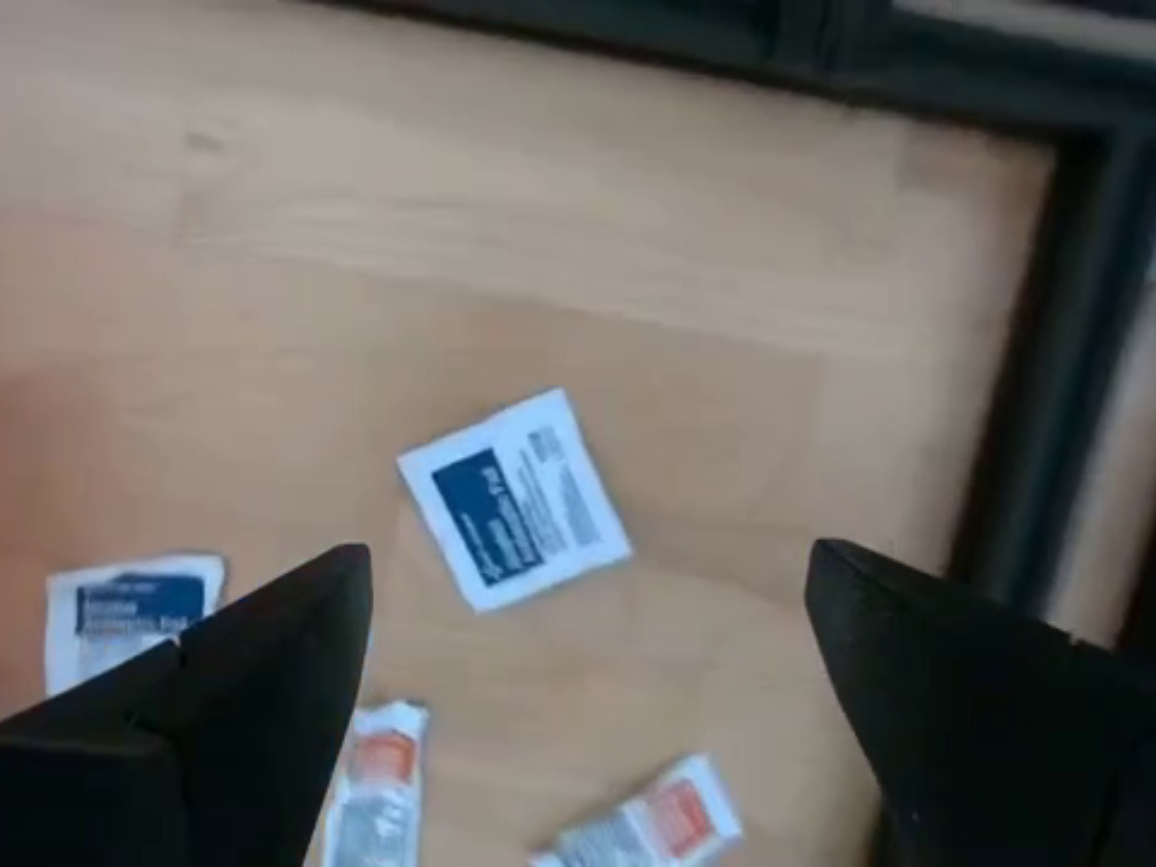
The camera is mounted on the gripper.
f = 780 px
* **the white packet at x=521, y=521 width, estimated:** 5 cm.
* **the white packet at x=521, y=521 depth (from camera):** 22 cm.
